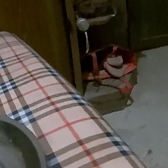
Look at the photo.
[INFO] the spot at pixel (67, 29) observed depth: 77.8 centimeters
[INFO] the spot at pixel (67, 107) distance to camera: 29.0 centimeters
[INFO] the spot at pixel (116, 52) z-depth: 107.4 centimeters
[INFO] the red bag at pixel (112, 64) range from camera: 105.6 centimeters
[INFO] the spot at pixel (120, 18) distance from the red bag at pixel (112, 64): 47.3 centimeters
